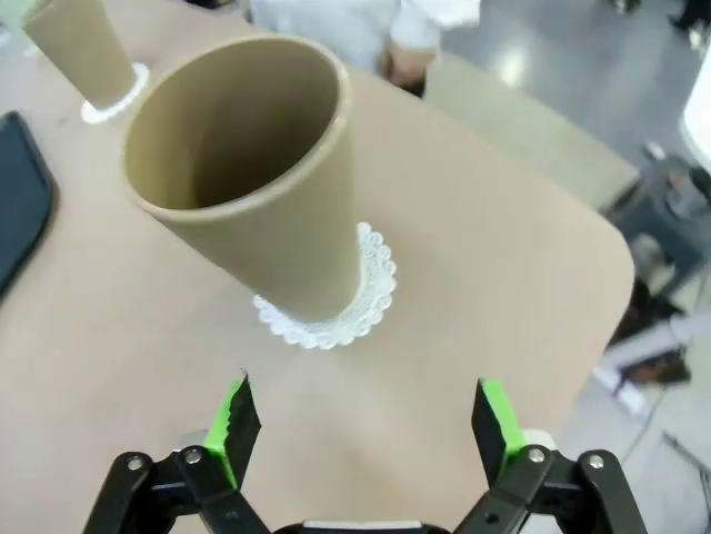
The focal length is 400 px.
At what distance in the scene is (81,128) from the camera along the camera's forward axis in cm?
36.7

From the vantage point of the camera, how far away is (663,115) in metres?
1.39

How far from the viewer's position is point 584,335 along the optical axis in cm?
23.2

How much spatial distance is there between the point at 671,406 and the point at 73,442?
1.33 metres

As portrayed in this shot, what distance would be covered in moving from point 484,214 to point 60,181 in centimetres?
41.7

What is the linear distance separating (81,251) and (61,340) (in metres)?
0.08

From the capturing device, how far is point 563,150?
1342mm

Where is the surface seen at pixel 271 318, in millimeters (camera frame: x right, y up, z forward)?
(-59, -27, 259)

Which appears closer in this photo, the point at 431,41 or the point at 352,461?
the point at 352,461

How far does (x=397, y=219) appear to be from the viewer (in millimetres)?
274

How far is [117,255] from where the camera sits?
29.3cm

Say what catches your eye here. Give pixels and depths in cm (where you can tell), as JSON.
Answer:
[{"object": "lacy white paper coaster", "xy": [371, 302], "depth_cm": 25.6}, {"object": "tall tan-brown tapered cup", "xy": [261, 179]}]

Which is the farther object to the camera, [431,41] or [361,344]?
[431,41]

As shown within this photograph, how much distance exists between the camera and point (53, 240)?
1.016ft

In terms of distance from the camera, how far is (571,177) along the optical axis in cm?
129.3

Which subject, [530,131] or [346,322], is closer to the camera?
[346,322]

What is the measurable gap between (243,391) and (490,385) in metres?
0.08

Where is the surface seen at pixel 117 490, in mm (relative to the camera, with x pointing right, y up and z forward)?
(-57, -50, 73)
